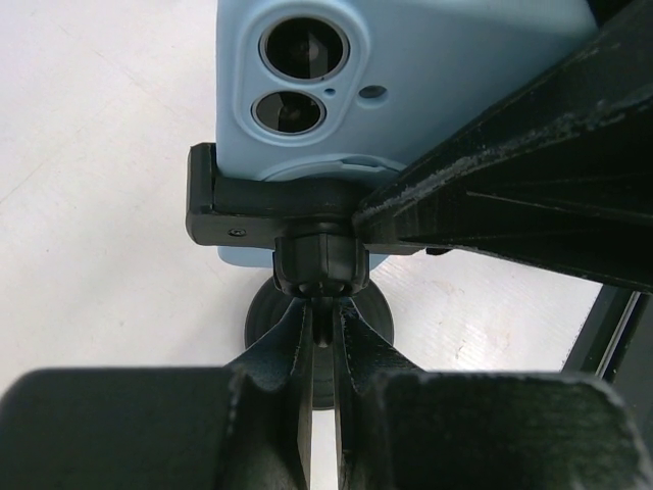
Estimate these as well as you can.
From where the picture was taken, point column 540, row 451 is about 1.2 inches away.
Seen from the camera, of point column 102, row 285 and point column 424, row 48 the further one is point column 102, row 285.
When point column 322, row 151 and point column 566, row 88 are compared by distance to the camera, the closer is point column 566, row 88.
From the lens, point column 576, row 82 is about 2.6 inches away.
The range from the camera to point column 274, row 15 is 2.6 inches.
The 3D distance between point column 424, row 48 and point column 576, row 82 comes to 1.0 inches.
